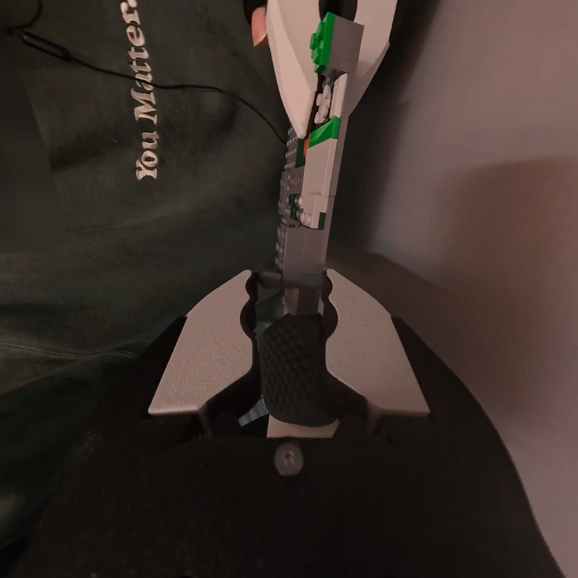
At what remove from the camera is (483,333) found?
0.421 feet

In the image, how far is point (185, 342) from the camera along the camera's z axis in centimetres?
8.2

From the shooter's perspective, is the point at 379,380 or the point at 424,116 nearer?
the point at 379,380

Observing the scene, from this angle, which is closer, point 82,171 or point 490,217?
point 490,217

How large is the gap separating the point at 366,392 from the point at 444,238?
0.122m

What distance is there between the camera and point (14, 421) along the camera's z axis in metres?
0.199

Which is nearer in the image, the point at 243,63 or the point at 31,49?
the point at 31,49

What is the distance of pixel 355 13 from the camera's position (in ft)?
0.389

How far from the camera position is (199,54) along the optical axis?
0.215 m

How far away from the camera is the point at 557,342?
10.4cm

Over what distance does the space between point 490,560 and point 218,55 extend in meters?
0.329

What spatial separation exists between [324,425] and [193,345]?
20.8cm

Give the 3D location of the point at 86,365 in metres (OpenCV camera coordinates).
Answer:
(-0.193, 0.073, 0.231)

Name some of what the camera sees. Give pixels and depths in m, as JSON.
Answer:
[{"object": "lego build", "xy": [316, 175], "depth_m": 0.122}]

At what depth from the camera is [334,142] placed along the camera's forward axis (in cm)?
11.1

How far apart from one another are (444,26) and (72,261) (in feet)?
1.035

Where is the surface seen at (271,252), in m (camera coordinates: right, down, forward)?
(-0.021, -0.045, 0.299)

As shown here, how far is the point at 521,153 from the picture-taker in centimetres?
11.3
